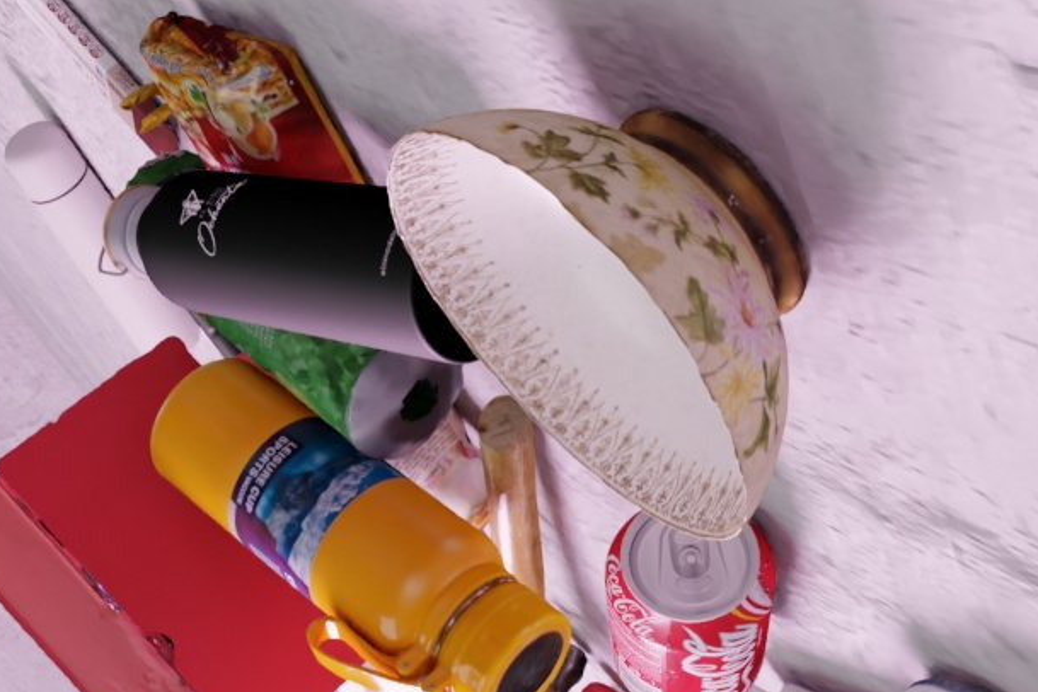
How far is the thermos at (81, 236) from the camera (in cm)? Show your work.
Edge pixels: (29, 123), (189, 346)
Physical size across the line of sight: about 21.6 cm
Size in the image = sqrt((189 - 29)^2 + (346 - 123)^2) = 274 px
Focal length: about 1560 px
Distance from the camera = focal length * physical size / size in the image = 1560 * 21.6 / 274 = 123.0 cm
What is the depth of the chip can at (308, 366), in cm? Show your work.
Edge pixels: (130, 184), (435, 432)
Physical size across the line of sight: about 20.0 cm
Size in the image = sqrt((435 - 130)^2 + (432 - 184)^2) = 393 px
Distance from the camera = focal length * physical size / size in the image = 1560 * 20.0 / 393 = 79.4 cm
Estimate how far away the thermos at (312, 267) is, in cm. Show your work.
Edge pixels: (106, 243), (447, 315)
Physical size across the line of sight: about 14.3 cm
Size in the image = sqrt((447 - 106)^2 + (315 - 243)^2) = 349 px
Distance from the camera = focal length * physical size / size in the image = 1560 * 14.3 / 349 = 63.9 cm
